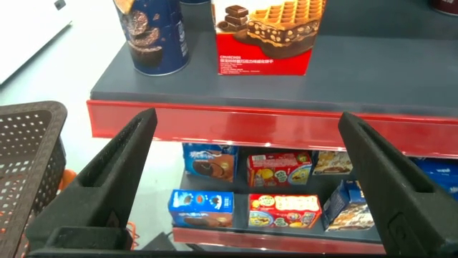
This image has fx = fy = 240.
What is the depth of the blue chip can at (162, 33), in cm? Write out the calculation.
True size ≈ 5.9 cm
Endpoints: (126, 39), (183, 30)
Apparent size = √((183 - 126)² + (39 - 30)²) = 58 px
Depth = focal length · true size / apparent size = 240 · 5.9 / 58 = 24.4 cm
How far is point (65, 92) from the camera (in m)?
1.751
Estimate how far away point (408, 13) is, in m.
0.356
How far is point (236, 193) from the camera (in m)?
0.606
